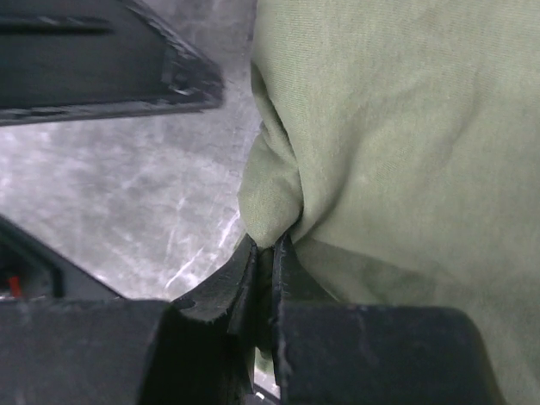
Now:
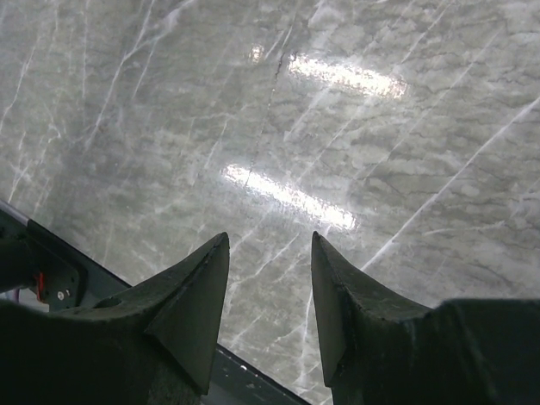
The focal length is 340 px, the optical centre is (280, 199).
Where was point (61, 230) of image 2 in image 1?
[28, 223]
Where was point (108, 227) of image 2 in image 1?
[74, 215]
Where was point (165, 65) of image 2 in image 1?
out of view
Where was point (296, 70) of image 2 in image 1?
out of view
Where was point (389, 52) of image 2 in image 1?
out of view
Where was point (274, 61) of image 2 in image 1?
out of view
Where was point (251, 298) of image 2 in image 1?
hidden
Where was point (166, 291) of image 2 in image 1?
on the gripper
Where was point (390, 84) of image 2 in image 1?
out of view
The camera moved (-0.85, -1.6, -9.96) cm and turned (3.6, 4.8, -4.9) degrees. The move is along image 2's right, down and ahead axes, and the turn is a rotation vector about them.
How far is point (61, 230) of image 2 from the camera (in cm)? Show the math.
Same point in image 1: (28, 223)
Lens distortion: small
With the camera's turn undone = (28, 223) rotated by (-3.6, -4.8, 4.9) degrees = (-23, 222)
Parallax in x = -23 - 61 = -84 px
Pixels from centre = -23 - 280 = -303 px
Depth = (focal length × move right - pixels from centre × move ahead) / parallax = (340 × (-0.85) - (-303) × (-9.96)) / (-84) = (-289 - 3017.88) / (-84) = -3306.88 / (-84) = 39.4 cm
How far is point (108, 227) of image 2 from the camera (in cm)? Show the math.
Same point in image 1: (74, 215)
Lens distortion: small
With the camera's turn undone = (74, 215) rotated by (-3.6, -4.8, 4.9) degrees = (30, 218)
Parallax in x = 30 - 108 = -78 px
Pixels from centre = 30 - 280 = -250 px
Depth = (focal length × move right - pixels from centre × move ahead) / parallax = (340 × (-0.85) - (-250) × (-9.96)) / (-78) = (-289 - 2490) / (-78) = -2779 / (-78) = 35.6 cm
